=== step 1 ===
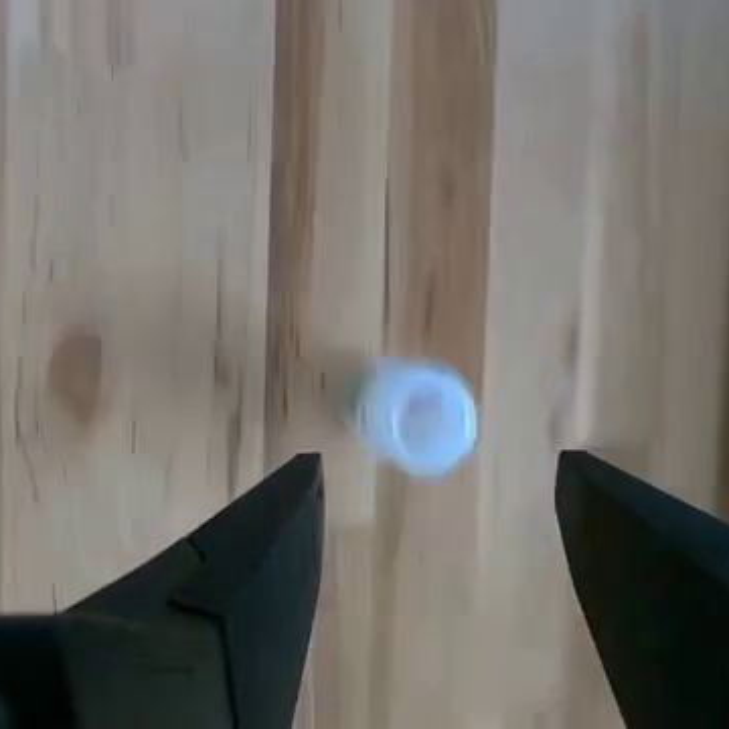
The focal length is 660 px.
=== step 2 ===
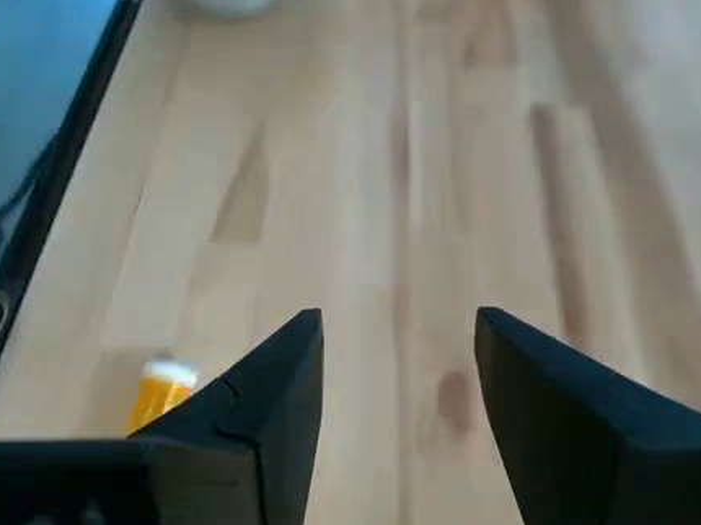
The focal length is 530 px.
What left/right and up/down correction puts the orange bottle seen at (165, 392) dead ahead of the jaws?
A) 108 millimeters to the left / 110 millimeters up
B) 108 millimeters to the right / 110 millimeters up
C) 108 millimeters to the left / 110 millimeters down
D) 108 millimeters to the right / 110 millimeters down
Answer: C) 108 millimeters to the left / 110 millimeters down
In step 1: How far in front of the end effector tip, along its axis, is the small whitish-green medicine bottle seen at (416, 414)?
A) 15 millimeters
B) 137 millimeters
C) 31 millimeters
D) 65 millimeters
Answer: B) 137 millimeters
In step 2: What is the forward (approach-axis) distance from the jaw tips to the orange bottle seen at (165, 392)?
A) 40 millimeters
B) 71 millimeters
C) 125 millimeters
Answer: C) 125 millimeters
